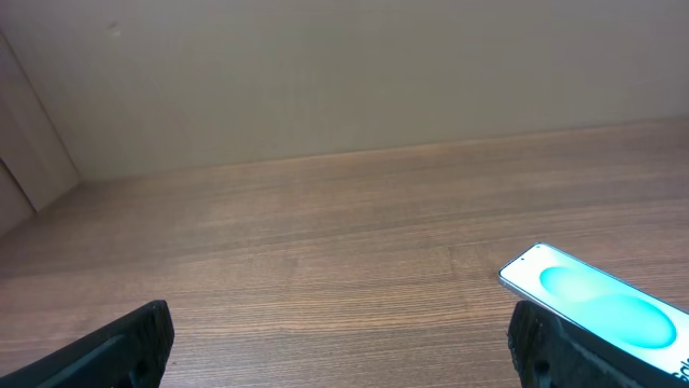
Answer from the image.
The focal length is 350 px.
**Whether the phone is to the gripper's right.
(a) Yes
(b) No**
(a) Yes

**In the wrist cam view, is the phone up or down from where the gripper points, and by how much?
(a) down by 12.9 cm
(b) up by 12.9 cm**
(a) down by 12.9 cm

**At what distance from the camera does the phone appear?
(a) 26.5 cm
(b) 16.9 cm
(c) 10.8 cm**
(a) 26.5 cm

